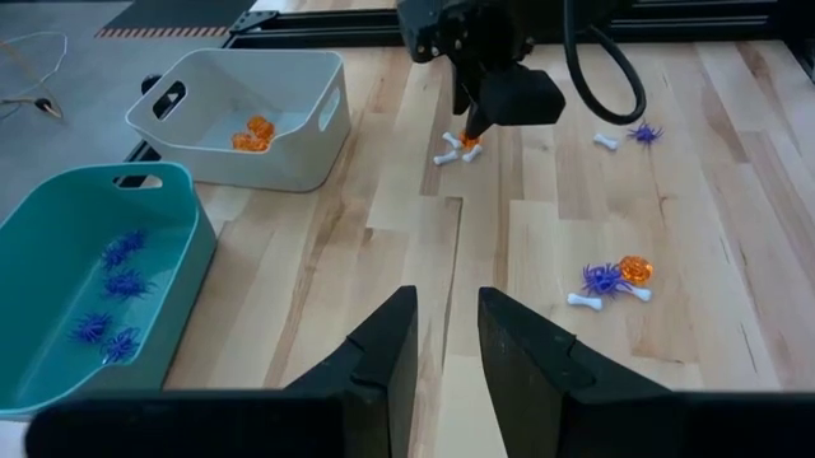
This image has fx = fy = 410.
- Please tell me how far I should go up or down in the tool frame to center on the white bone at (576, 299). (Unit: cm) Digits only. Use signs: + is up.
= -10.1
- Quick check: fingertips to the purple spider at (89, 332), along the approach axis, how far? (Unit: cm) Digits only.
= 19.5
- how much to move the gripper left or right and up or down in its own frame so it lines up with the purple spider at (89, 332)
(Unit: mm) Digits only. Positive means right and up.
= [-280, -140]
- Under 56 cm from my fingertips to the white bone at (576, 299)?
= Yes.
